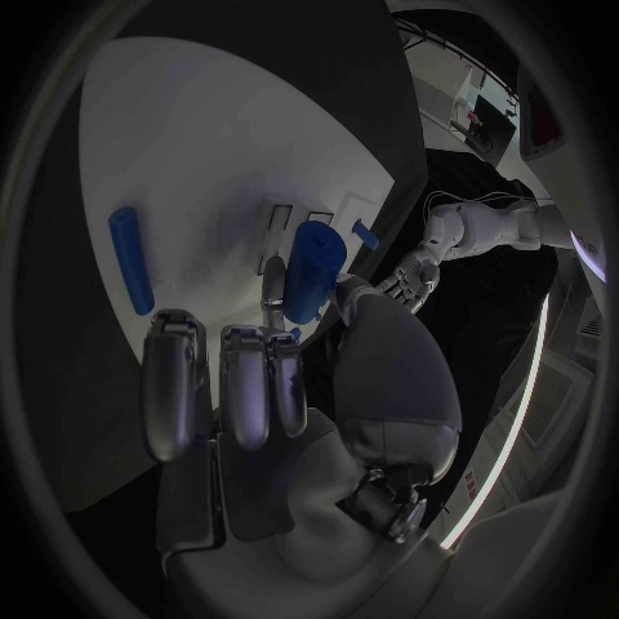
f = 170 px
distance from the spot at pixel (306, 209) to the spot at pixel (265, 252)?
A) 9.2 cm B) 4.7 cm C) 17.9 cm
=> B
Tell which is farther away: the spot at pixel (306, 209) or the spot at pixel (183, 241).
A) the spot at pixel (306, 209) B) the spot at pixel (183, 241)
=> A
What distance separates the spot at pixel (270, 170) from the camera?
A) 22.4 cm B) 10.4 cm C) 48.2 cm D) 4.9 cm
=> B
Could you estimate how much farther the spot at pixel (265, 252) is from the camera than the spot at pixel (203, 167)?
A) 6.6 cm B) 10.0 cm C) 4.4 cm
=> A
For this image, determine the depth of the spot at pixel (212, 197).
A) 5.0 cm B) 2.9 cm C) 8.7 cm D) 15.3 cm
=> C
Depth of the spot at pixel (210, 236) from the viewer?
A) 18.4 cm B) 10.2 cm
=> B
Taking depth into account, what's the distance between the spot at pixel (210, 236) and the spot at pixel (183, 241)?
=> 1.9 cm
